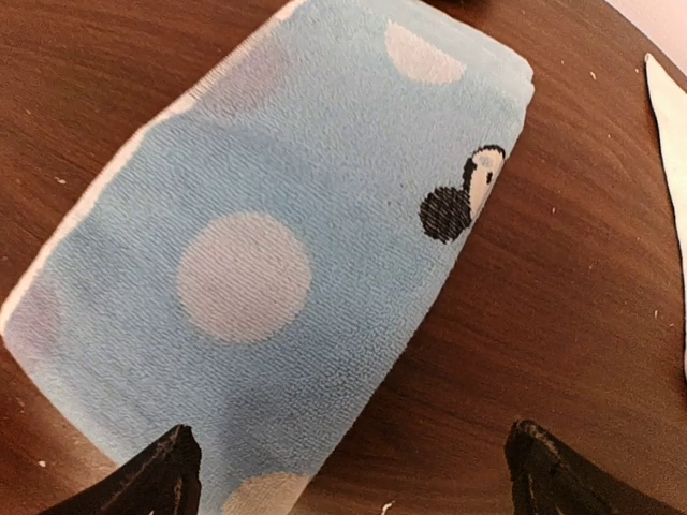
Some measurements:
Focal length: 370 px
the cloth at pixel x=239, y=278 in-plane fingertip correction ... 43 millimeters to the left and 26 millimeters up
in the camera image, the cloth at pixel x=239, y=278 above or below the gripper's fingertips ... above
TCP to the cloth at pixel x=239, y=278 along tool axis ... 55 millimeters
